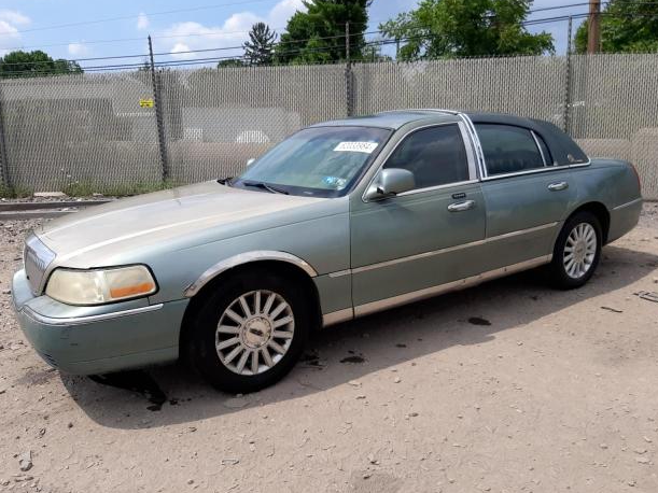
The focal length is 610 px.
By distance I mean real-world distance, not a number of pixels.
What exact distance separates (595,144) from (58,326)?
29.7 feet

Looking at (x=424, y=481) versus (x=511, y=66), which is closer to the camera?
(x=424, y=481)

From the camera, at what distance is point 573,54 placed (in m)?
9.78

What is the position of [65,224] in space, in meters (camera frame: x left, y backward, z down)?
(1.72, -3.95, -0.14)

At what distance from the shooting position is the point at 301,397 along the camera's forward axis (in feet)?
11.6

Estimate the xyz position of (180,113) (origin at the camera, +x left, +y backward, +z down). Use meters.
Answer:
(2.59, -10.61, -2.32)

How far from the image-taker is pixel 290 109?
1047 cm

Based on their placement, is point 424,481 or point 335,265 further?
point 335,265

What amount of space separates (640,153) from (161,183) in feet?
26.0

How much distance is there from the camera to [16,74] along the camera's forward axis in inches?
459

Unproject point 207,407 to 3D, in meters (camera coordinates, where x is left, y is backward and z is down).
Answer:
(0.69, -3.45, 0.91)

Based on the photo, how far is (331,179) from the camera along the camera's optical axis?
407cm

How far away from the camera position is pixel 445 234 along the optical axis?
13.9ft

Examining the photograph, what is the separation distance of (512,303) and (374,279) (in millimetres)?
1736

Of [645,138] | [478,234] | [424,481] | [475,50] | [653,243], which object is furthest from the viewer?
[475,50]

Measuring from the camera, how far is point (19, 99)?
10.7m

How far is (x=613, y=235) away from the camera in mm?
5589

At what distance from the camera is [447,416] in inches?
130

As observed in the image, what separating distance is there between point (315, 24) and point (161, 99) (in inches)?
1205

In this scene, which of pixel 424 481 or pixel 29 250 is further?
pixel 29 250

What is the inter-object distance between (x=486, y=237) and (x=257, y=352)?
195 cm

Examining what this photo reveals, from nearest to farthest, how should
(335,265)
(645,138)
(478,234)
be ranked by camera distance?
(335,265) < (478,234) < (645,138)

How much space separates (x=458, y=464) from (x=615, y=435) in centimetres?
87
